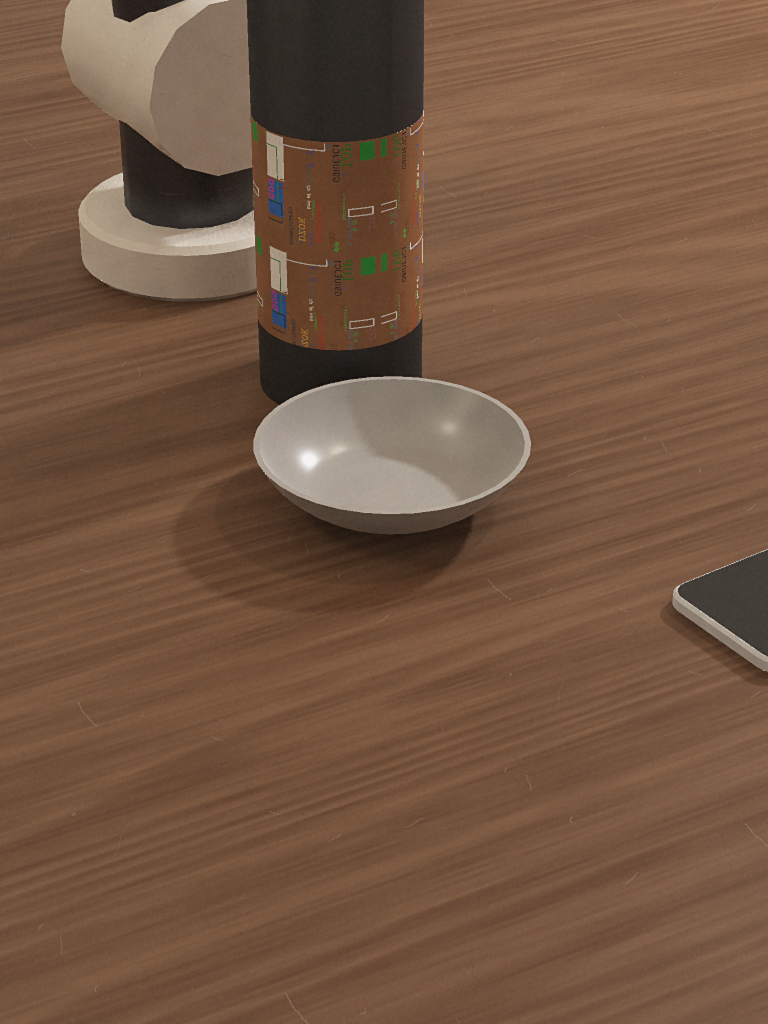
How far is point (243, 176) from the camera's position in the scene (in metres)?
1.341

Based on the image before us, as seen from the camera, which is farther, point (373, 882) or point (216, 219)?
point (216, 219)

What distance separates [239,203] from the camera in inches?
52.97

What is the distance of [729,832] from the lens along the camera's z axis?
925 mm

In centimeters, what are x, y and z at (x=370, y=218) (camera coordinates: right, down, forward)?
(-0.7, -14.8, 116.2)

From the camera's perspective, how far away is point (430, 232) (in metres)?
1.417

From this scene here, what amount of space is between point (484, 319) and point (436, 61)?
0.415m

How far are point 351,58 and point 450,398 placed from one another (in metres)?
0.180

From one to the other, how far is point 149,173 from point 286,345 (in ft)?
0.596

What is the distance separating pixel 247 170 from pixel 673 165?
31.4 centimetres

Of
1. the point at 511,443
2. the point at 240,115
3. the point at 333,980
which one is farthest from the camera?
the point at 240,115

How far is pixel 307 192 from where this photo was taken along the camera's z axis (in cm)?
115.3

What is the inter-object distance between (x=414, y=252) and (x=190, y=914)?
17.05 inches

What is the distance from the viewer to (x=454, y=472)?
1.160 m

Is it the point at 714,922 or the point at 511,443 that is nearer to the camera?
the point at 714,922

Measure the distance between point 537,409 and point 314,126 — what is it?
199mm

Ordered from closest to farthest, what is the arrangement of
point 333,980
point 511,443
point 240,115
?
point 333,980
point 511,443
point 240,115

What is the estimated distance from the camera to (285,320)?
1.198m

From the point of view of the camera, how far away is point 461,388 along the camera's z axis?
117.7cm

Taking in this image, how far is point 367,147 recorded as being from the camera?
3.744ft

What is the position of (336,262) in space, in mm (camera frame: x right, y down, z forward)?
(-24, -126, 1170)

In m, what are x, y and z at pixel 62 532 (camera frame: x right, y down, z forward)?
(-0.156, 0.010, 1.121)
